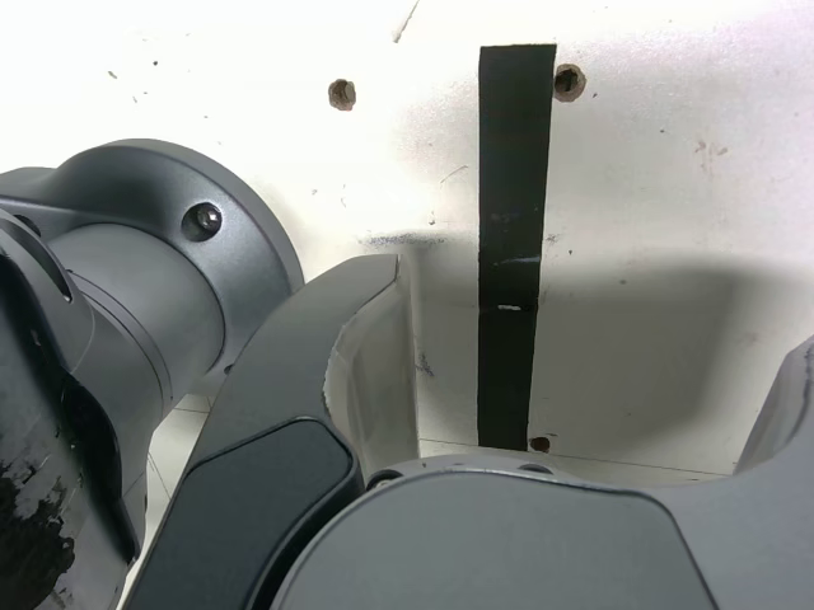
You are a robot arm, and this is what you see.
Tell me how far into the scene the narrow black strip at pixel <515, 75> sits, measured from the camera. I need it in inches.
5.3 in
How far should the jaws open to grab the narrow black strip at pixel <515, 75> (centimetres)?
1.9 cm
